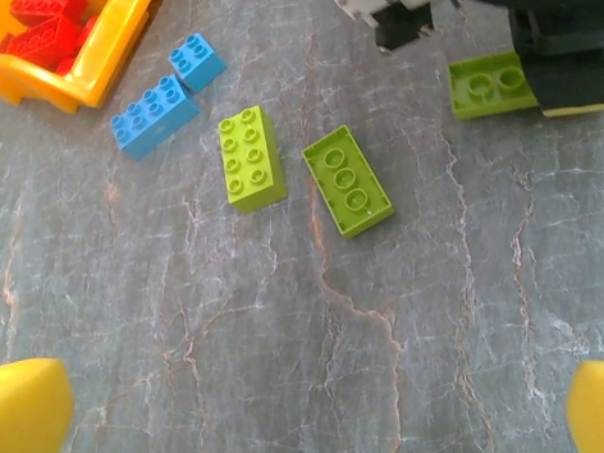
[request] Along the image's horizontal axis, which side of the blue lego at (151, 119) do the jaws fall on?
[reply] right
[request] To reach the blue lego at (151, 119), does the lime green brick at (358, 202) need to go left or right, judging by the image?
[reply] left
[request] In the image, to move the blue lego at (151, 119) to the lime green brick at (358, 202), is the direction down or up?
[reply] down
